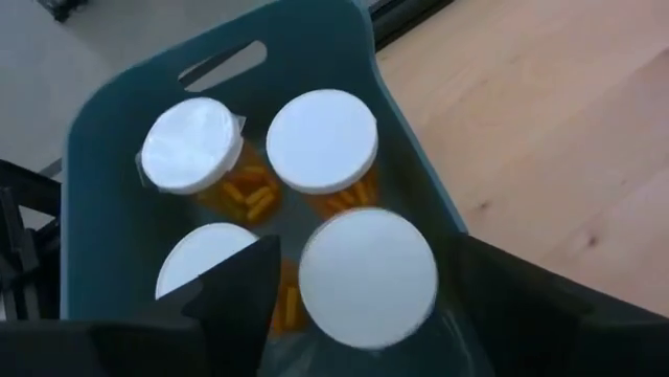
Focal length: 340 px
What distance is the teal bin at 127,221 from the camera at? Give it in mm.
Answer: 155 mm
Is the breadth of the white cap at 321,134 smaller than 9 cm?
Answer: yes
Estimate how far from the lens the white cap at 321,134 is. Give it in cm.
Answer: 13.1 cm
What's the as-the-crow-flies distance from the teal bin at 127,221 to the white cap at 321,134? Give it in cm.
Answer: 10.0 cm
